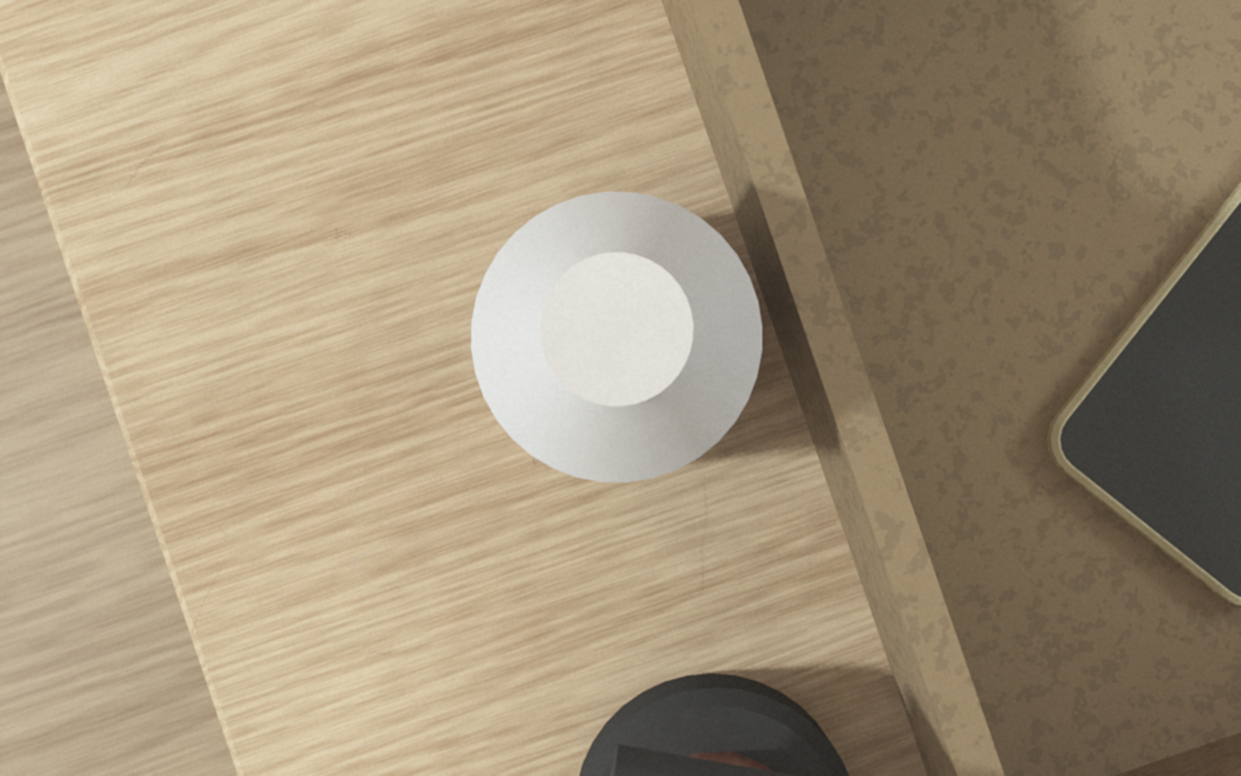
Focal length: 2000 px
Operator: Is the separation between the point at [1027, 501] and the camera under 78 cm?
Robot: yes
Operator: Quick one: the point at [1235, 423] or the bottle at [617, 337], which is farther out from the camera?
Robot: the point at [1235, 423]
Operator: Estimate the distance from the camera to the point at [30, 593].
Robot: 113.4 cm
Operator: What's the camera depth reading for the point at [41, 701]?
Robot: 113.3 cm
